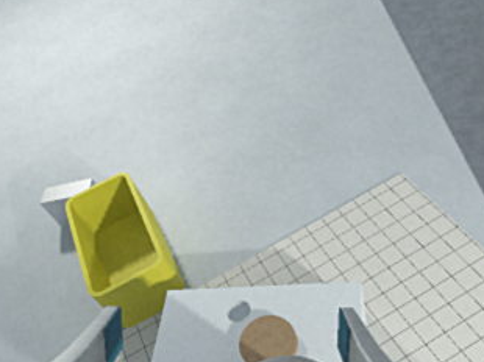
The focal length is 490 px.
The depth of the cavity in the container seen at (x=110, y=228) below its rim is 5.1 centimetres.
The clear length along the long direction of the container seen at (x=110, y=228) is 11.8 centimetres.
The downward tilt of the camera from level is 44°.
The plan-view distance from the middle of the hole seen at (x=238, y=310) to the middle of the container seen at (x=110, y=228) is 14.5 centimetres.
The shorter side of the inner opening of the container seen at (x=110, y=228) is 5.7 centimetres.
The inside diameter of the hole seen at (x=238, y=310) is 1.8 centimetres.
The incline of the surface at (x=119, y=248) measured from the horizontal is 0°.
